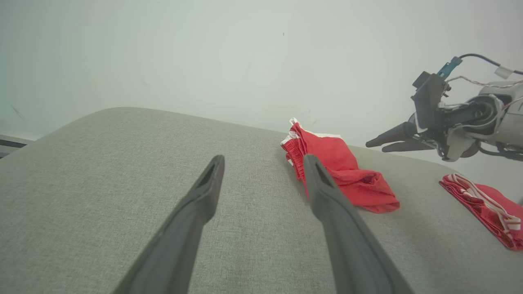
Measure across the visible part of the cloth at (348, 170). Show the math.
Actual size ≈ 18.6 cm
Endpoints: (281, 142), (390, 188)
Size in the image = √((390 - 281)² + (188 - 142)²) = 118 px
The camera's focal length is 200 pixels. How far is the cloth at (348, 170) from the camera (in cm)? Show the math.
Depth = focal length × actual size / size in the image = 200 × 18.6 / 118 = 31.5 cm
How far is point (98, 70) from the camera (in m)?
0.61
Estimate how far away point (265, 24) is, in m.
0.57
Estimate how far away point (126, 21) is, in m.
0.56
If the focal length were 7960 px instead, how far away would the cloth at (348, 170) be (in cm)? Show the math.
Depth = focal length × actual size / size in the image = 7960 × 18.6 / 118 = 1254.7 cm
